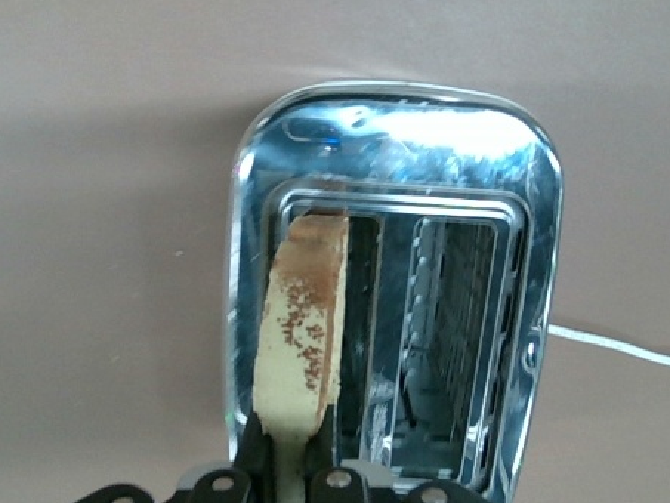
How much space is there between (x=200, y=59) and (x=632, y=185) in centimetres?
32.9

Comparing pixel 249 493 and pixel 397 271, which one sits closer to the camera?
pixel 249 493

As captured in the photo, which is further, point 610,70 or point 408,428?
point 610,70

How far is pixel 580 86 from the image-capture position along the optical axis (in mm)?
402

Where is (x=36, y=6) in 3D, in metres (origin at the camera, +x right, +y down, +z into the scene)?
(-0.209, -0.171, 0.389)

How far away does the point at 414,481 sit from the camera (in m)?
0.301

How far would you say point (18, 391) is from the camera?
1.569ft

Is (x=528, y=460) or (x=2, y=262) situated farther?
(x=528, y=460)

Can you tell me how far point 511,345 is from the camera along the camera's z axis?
271 millimetres

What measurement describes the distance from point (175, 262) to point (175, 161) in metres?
0.078

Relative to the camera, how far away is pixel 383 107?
235mm

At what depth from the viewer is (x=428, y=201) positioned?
0.244 meters

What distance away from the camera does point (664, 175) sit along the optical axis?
42.0 cm

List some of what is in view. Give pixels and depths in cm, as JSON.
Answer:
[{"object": "toaster", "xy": [395, 299], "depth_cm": 26.0}, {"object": "toast", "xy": [302, 329], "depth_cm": 14.1}]

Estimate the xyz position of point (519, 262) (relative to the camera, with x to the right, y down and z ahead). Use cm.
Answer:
(8.3, 0.5, 25.9)

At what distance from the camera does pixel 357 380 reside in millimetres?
279

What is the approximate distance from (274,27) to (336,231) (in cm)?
27.5

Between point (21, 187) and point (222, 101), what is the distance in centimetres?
16.8
